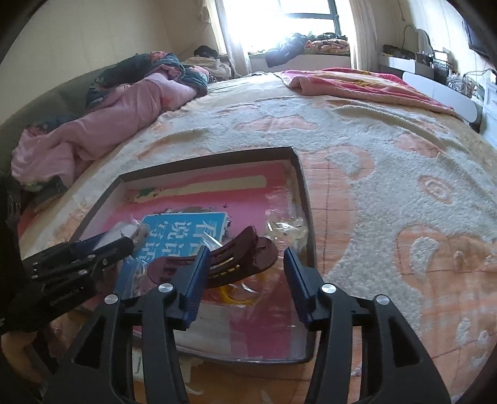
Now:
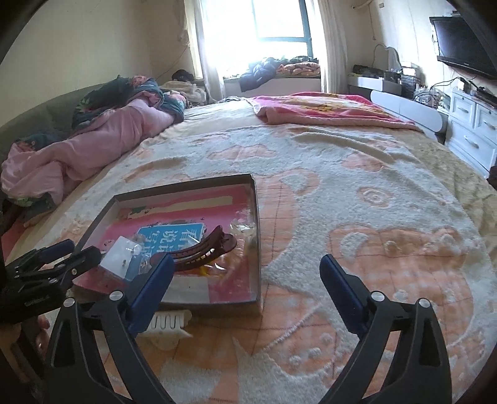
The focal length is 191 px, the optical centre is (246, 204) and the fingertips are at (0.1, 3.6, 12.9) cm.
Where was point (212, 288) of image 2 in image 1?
[235, 327]
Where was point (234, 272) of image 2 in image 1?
[269, 295]
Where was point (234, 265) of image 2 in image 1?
[270, 284]
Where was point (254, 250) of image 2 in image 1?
[304, 261]
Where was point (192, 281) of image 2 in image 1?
[207, 310]
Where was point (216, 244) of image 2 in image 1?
[247, 257]
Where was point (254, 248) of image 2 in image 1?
[303, 258]
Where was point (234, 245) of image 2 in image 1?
[273, 259]
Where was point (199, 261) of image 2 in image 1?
[222, 278]
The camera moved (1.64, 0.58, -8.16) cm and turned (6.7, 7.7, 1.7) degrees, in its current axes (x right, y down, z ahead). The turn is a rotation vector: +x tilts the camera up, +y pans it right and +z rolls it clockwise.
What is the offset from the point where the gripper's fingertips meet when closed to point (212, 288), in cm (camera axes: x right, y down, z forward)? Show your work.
Same point in image 1: (235, 327)
Lens distortion: too large to triangulate
Depth ~ 17.5 cm
Right of the camera ~ -3.4 cm
Down from the camera ~ 8.4 cm
From the fingertips = (right, down, depth) - fingertips = (-3.4, 8.4, 17.5) - (0.1, 3.6, 12.9) = (-3.5, 4.8, 4.6) cm
Between the fingers? no
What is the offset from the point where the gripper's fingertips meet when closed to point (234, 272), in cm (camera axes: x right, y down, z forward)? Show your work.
Same point in image 1: (269, 295)
Lens distortion: small
Corrected for the turn = (269, 295) rotated by (-6.7, -7.7, -1.7) degrees = (247, 323)
Parallax in y = 323 - 272 = 51 px
Pixels from centre = 323 - 204 = 119 px
Depth = (focal length * move down - pixels from centre * move ahead) / parallax = (191 * 0.58 - 119 * (-8.16)) / 51 = (110.78 - (-971.04)) / 51 = 1081.82 / 51 = 21.2 cm
Right of the camera ~ -1.4 cm
Down from the camera ~ 7.9 cm
From the fingertips = (right, down, depth) - fingertips = (-1.4, 7.9, 21.2) - (0.1, 3.6, 12.9) = (-1.5, 4.3, 8.3) cm
Between the fingers? no
